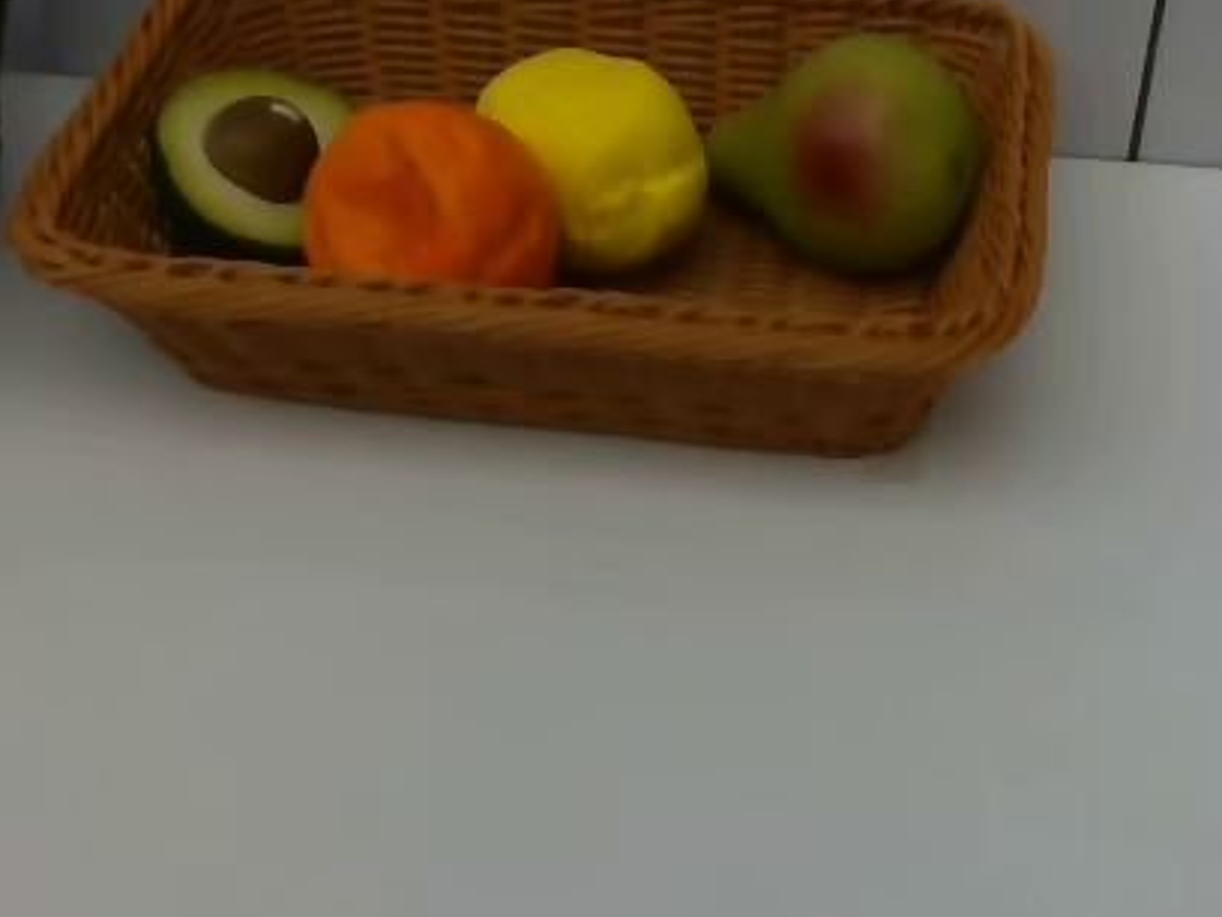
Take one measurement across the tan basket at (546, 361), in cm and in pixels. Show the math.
Physical span ≈ 28.7 cm
Opposite edges: (43, 154), (1046, 236)
Span in the image = √((1046 - 43)² + (236 - 154)²) = 1006 px
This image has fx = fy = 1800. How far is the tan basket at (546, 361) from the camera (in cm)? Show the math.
Depth = focal length × physical span / span in the image = 1800 × 28.7 / 1006 = 51.4 cm
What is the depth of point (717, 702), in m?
0.466
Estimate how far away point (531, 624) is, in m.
0.485
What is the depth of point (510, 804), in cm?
44.1
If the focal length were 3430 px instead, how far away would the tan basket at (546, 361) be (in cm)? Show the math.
Depth = focal length × physical span / span in the image = 3430 × 28.7 / 1006 = 97.9 cm
